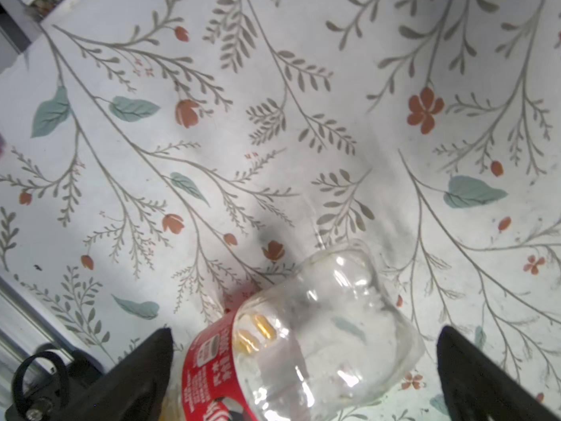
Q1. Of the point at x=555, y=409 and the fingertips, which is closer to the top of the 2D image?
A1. the fingertips

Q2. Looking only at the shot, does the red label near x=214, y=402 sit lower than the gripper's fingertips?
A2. yes

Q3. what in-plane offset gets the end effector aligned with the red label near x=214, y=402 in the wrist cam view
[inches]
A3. 1.4 to the left, 1.3 down

